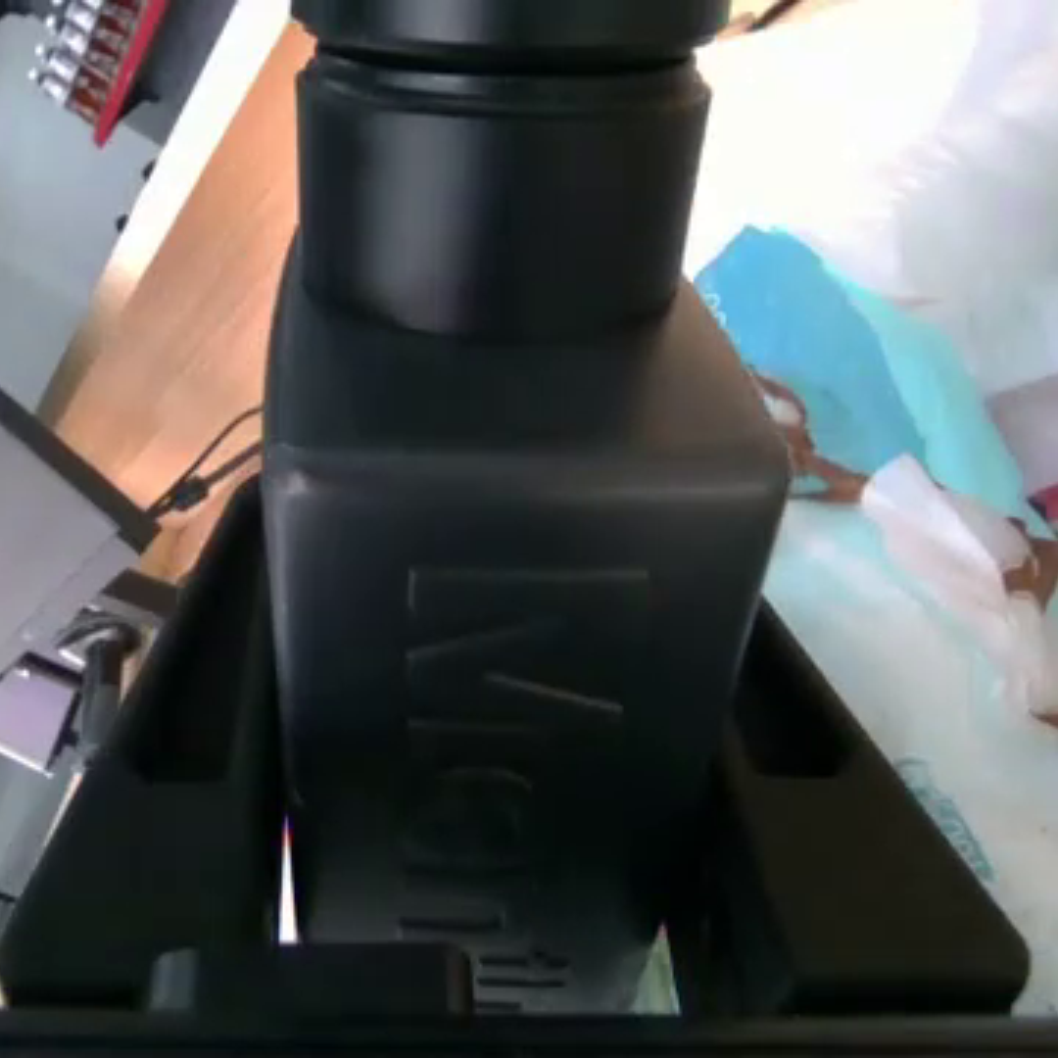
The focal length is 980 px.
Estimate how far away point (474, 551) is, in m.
0.064
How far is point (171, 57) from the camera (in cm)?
200.5
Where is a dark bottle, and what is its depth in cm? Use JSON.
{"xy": [527, 456], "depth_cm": 6.2}
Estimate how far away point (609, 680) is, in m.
0.071
